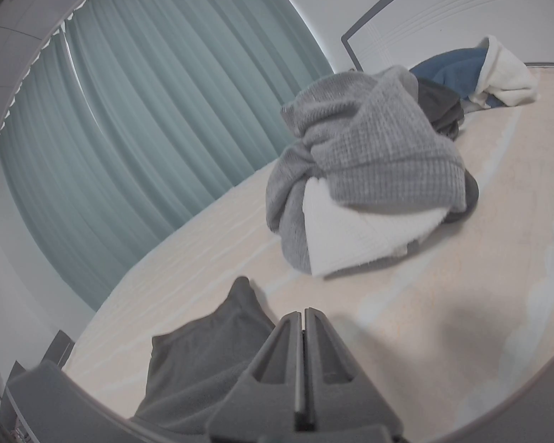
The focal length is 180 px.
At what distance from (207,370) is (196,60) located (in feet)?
5.12

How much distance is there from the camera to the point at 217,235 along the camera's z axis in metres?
0.40

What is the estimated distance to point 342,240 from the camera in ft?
0.36

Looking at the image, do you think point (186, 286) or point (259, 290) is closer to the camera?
point (259, 290)

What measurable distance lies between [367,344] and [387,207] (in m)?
0.07

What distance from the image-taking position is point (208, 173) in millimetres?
1263

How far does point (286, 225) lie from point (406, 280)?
114 mm

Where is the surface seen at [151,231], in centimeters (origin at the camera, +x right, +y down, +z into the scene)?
(-100.9, 8.7, 133.8)

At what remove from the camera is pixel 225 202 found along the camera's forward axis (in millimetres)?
733

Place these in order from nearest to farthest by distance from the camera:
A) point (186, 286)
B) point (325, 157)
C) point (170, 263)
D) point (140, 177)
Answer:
point (325, 157), point (186, 286), point (170, 263), point (140, 177)

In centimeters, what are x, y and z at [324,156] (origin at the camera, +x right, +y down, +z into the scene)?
(2.8, -3.9, 10.4)

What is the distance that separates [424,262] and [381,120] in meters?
0.09

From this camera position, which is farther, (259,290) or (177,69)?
(177,69)

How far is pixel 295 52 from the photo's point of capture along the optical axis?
104.9cm

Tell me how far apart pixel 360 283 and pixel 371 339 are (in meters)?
0.04

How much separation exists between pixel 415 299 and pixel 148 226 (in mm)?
1653

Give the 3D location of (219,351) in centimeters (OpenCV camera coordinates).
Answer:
(-4.4, 9.4, 11.7)

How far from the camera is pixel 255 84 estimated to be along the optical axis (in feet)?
3.58

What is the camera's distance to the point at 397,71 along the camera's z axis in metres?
0.11

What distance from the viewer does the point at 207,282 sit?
24.1 centimetres

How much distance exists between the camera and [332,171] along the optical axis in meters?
0.10

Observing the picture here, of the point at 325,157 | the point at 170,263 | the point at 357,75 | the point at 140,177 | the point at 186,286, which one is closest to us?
the point at 325,157

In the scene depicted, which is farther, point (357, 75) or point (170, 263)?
point (170, 263)
